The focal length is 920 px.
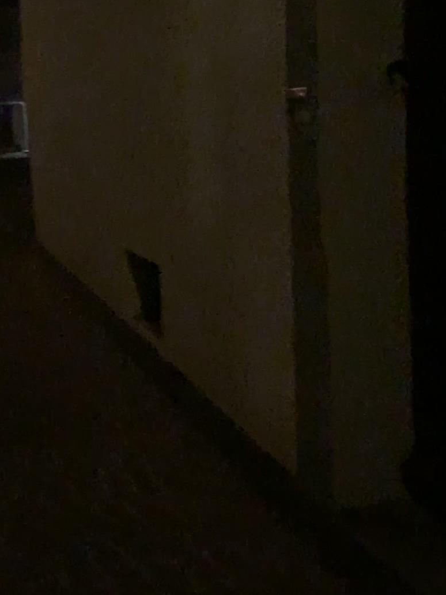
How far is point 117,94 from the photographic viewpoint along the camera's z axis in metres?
4.58

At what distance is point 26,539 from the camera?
118 inches

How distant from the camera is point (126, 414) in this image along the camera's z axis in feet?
13.2

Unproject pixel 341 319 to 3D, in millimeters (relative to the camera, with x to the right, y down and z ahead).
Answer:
(351, 63, 2766)

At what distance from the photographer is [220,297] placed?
349cm

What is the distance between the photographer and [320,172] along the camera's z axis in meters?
2.64

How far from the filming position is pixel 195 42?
3.49 m

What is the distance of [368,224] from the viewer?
8.85 ft

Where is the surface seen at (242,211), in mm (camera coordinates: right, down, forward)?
(70, -301, 3213)

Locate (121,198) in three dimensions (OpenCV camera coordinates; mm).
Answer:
(-519, -509, 4687)

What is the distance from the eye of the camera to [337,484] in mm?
2867

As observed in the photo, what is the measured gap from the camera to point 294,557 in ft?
9.45

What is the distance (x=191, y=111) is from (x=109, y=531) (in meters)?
1.62
